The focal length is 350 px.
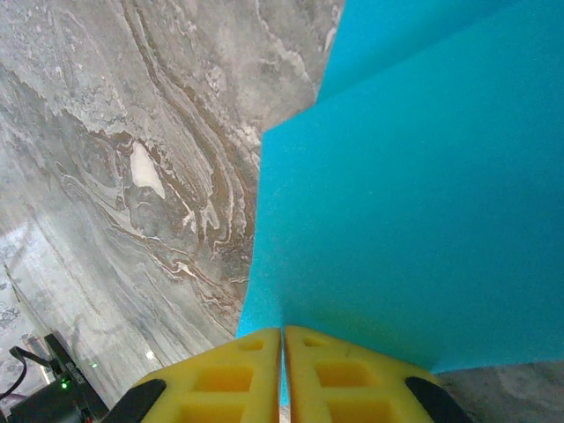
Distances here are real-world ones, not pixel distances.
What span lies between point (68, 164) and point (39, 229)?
0.477 feet

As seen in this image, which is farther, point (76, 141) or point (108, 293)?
point (108, 293)

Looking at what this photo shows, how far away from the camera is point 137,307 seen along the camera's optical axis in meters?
0.17

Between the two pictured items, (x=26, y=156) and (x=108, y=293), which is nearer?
(x=108, y=293)

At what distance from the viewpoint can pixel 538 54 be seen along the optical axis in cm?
4.1

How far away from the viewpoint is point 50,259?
28.8cm

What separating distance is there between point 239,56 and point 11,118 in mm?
223

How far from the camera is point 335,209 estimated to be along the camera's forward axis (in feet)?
0.22

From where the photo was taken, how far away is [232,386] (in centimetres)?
7.2

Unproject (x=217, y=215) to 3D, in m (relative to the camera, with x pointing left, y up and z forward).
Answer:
(0.019, -0.001, 0.098)

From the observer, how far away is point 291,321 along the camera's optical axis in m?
0.09

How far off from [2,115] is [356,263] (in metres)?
0.27

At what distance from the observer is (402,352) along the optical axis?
67 millimetres

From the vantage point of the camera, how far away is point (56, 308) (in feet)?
1.17

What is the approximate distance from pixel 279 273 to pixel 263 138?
0.109 ft

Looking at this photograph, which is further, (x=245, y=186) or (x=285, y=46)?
(x=245, y=186)

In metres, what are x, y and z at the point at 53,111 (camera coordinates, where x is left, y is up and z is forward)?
(0.109, 0.048, 0.161)

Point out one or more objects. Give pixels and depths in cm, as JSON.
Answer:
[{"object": "marbled table", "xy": [132, 132], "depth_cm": 11.6}, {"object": "folded cyan paper", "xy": [414, 203], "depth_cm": 5.6}]
